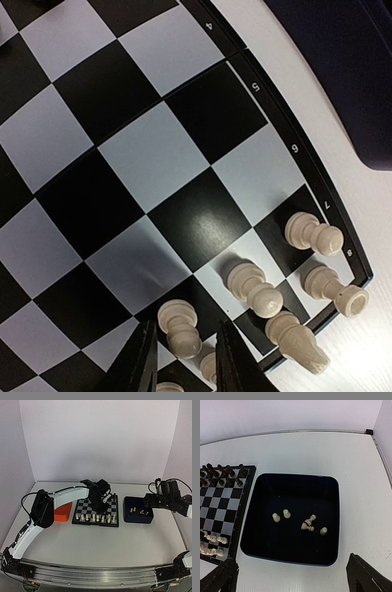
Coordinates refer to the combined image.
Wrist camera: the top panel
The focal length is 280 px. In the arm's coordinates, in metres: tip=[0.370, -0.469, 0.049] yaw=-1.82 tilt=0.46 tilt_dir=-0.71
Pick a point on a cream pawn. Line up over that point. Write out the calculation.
Cream pawn: at (180, 326)
Where the gripper would land: (185, 335)
Error right in the image ~ -0.001 m
Error up in the image ~ 0.002 m
Image right, in the arm's axes = (cos(yaw), sin(yaw)) = (cos(-1.82), sin(-1.82)) = (-0.247, -0.969)
Image up, in the arm's axes = (-sin(yaw), cos(yaw)) = (0.969, -0.247)
Move = error right * image right + error up * image up = -0.001 * (-0.247, -0.969) + 0.002 * (0.969, -0.247) = (0.002, 0.000) m
Target = tip + move = (0.370, -0.469) + (0.002, 0.000) = (0.372, -0.469) m
Length of the move = sqrt(0.002**2 + 0.000**2) = 0.002 m
Lined up to begin with (within 0.02 m)? 0.002 < 0.02, so yes
